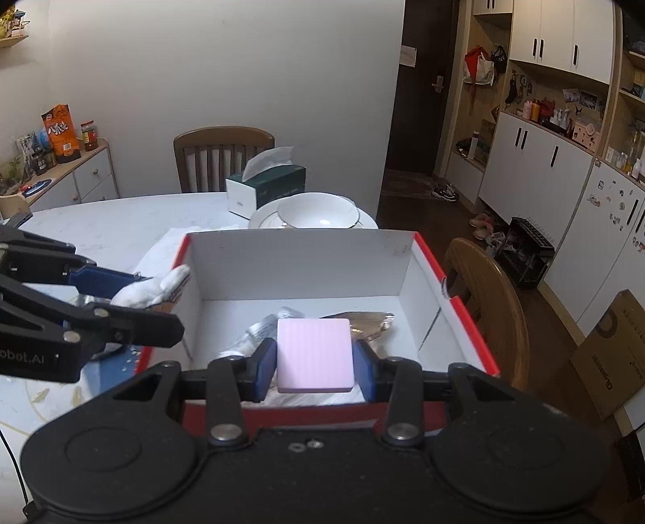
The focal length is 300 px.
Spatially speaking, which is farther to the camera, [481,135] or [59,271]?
[481,135]

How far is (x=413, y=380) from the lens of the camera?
0.278ft

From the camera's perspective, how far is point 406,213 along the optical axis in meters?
2.292

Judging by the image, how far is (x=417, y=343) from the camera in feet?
1.139

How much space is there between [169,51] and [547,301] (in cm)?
247.6

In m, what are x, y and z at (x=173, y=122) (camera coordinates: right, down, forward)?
(-0.611, -0.656, 1.064)

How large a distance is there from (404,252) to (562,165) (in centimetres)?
181.4

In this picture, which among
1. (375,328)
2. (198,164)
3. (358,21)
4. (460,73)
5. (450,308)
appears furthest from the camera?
(460,73)

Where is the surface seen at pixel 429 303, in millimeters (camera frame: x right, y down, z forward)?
(127, 31, 320)

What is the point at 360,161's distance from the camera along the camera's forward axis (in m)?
1.282

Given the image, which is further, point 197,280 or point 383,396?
point 197,280

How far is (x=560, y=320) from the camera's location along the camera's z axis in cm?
142.3

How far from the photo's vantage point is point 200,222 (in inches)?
21.67

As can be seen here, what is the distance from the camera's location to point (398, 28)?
0.884 meters

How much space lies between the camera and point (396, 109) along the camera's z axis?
250.7 cm

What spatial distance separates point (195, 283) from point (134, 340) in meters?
0.244

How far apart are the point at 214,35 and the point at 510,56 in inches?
84.11

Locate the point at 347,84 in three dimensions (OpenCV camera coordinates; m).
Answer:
(0.130, -0.783, 1.053)

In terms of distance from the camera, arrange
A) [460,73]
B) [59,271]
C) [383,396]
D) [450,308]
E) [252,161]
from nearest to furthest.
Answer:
1. [383,396]
2. [59,271]
3. [450,308]
4. [252,161]
5. [460,73]

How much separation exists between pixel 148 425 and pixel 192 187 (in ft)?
4.552

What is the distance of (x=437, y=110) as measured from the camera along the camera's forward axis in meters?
2.518

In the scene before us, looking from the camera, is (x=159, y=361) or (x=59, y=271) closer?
(x=59, y=271)

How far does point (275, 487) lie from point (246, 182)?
0.538m
